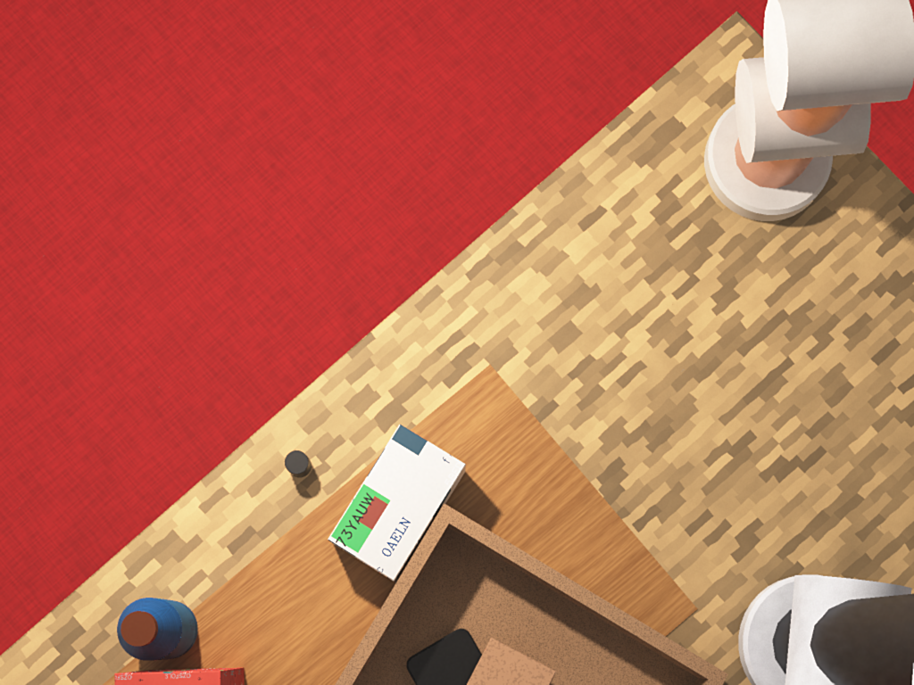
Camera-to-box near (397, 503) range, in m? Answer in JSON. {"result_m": 1.63}
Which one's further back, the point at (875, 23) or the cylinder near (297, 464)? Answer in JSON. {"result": "cylinder near (297, 464)"}
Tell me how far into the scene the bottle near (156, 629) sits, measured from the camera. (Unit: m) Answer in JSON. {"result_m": 1.52}
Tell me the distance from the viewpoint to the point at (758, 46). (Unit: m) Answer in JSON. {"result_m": 1.77}
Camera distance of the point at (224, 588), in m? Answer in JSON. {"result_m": 1.68}
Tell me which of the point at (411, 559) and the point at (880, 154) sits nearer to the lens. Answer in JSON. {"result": "point at (411, 559)"}
